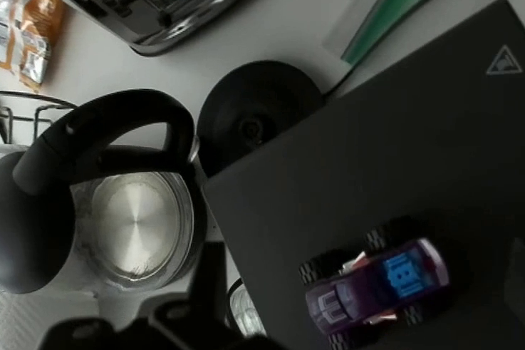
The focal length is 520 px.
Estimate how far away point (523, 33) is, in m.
0.262
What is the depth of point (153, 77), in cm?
58.2
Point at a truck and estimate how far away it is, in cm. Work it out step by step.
Position in the image: (374, 286)
Edge pixels: (311, 316), (441, 255)
Size in pixels = √((441 − 311)² + (316 − 255)²) = 144 px
Physical size ≈ 6.8 cm
Depth = focal length × physical size / size in pixels = 520 × 6.8 / 144 = 24.6 cm
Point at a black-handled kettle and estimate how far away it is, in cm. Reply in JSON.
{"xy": [135, 219], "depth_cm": 55.6}
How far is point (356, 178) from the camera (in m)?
0.293
